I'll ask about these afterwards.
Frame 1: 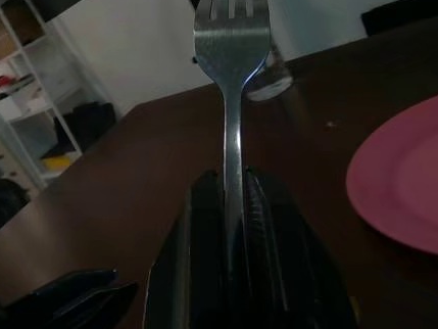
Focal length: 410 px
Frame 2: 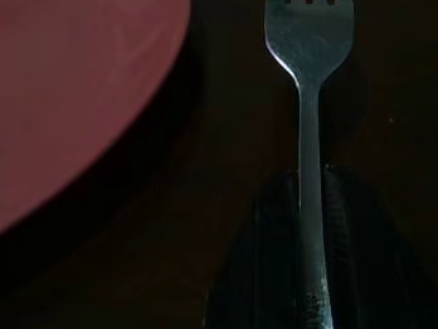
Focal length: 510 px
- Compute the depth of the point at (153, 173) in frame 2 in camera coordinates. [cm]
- 14.6 centimeters
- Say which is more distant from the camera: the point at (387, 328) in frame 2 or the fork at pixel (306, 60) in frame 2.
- The fork at pixel (306, 60) in frame 2
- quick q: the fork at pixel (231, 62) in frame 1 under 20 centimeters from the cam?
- Yes
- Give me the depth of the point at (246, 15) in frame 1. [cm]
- 11.8 centimeters
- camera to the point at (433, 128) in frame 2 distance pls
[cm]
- 14.5 centimeters
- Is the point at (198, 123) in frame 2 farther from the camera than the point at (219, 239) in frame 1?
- Yes
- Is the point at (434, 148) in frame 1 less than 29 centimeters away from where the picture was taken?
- No
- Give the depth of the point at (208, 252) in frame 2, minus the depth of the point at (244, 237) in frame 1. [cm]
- 4.0 centimeters
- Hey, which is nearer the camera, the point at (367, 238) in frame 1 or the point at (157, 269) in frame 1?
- The point at (157, 269) in frame 1
